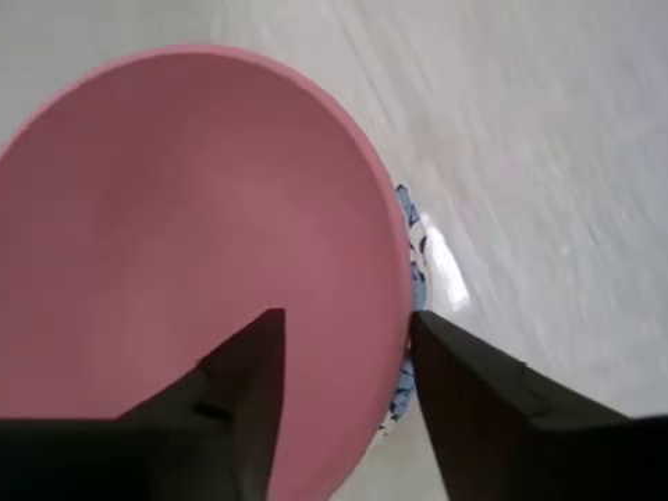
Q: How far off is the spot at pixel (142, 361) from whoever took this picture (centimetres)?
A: 17.5
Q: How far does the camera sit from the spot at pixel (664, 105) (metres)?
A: 0.252
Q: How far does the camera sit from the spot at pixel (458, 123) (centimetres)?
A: 26.5
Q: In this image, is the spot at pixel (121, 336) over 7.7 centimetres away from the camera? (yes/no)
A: yes
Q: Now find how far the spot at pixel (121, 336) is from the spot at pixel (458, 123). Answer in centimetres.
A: 21.1
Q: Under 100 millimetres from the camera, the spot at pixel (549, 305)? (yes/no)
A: no
